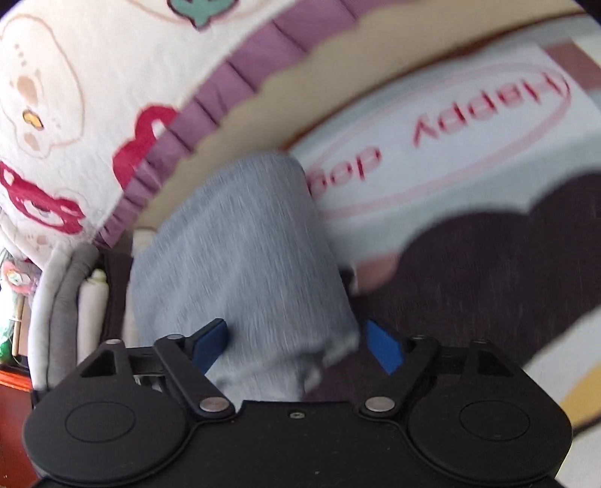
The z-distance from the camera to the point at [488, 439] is 4 centimeters.
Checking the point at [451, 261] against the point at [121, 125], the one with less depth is the point at [451, 261].
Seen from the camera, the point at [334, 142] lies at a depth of 31 centimeters.
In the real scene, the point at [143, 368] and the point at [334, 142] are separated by 30 centimeters, point to point.
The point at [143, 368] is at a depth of 8 centimeters.
